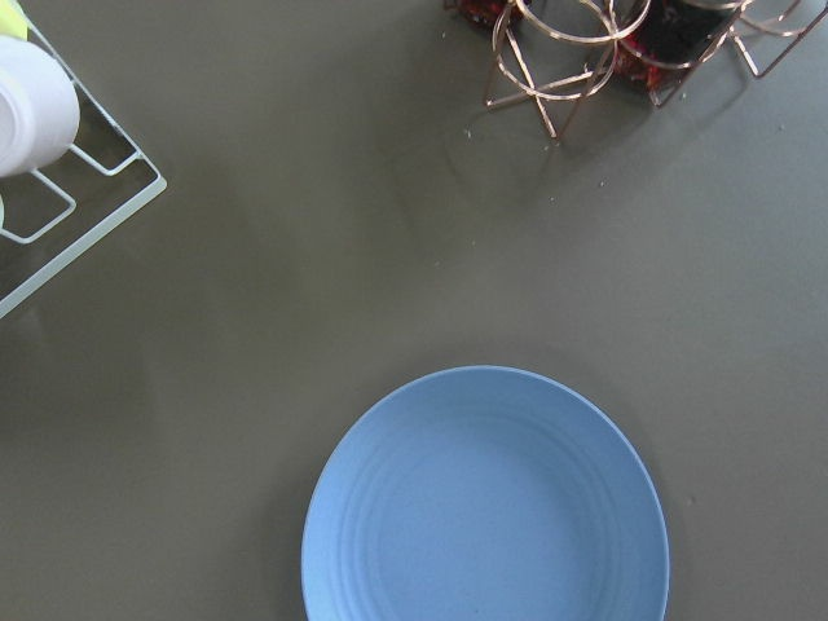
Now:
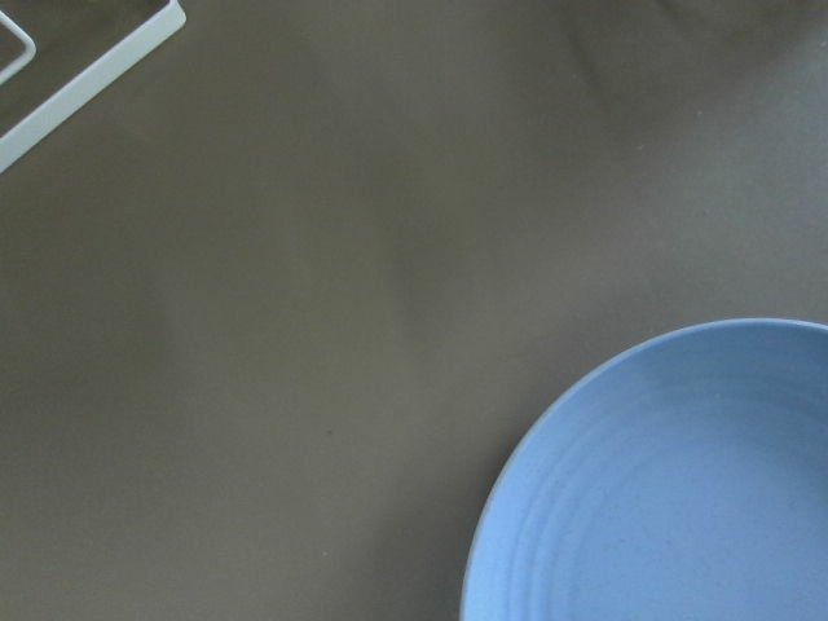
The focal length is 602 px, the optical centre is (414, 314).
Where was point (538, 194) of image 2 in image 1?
[373, 292]
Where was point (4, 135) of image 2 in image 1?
[53, 256]
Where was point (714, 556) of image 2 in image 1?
[470, 512]
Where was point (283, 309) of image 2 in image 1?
[215, 361]
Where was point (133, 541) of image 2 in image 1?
[118, 500]
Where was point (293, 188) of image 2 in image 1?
[225, 288]
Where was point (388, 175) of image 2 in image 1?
[283, 281]
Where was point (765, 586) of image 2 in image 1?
[500, 531]
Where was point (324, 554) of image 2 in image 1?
[232, 509]
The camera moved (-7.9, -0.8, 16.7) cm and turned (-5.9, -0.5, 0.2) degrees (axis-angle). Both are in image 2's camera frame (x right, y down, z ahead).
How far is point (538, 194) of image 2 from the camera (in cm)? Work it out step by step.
Same point in image 1: (373, 292)
Lens distortion: small
Corrected for the turn = (373, 292) rotated by (5.9, 0.5, -0.2) degrees = (378, 230)
Parallax in x = 378 - 538 = -160 px
Pixels from centre = 378 - 414 = -36 px
Depth = (focal length · move right - pixels from centre · move ahead) / parallax = (602 · (-7.9) - (-36) · 16.7) / (-160) = (-4755.8 - (-601.2)) / (-160) = -4154.6 / (-160) = 26.0 cm
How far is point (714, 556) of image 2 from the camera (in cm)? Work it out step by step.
Same point in image 1: (470, 512)
Lens distortion: small
Corrected for the turn = (470, 512) rotated by (5.9, 0.5, -0.2) degrees = (474, 445)
Parallax in x = 474 - 714 = -240 px
Pixels from centre = 474 - 414 = 60 px
Depth = (focal length · move right - pixels from centre · move ahead) / parallax = (602 · (-7.9) - 60 · 16.7) / (-240) = (-4755.8 - 1002) / (-240) = -5757.8 / (-240) = 24.0 cm
